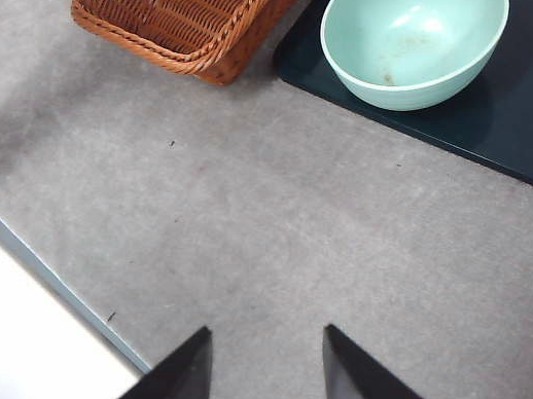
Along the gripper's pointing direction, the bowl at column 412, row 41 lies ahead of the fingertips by 29 cm.
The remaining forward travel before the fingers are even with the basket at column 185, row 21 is 40 cm.
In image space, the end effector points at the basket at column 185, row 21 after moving up.
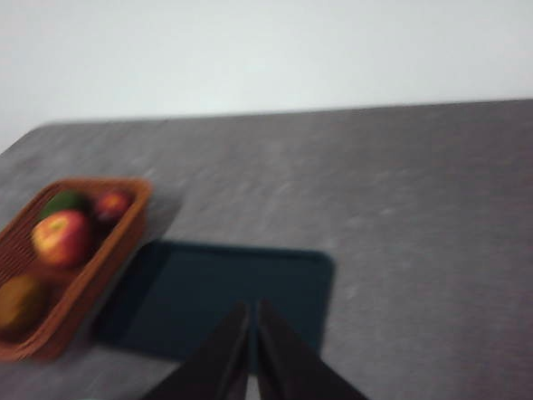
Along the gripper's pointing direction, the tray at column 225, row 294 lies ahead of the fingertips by 31 cm.
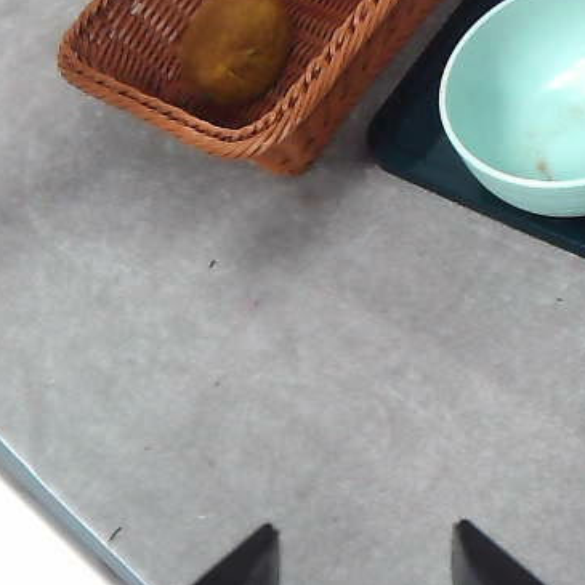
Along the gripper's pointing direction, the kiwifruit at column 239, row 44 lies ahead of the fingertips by 35 cm.
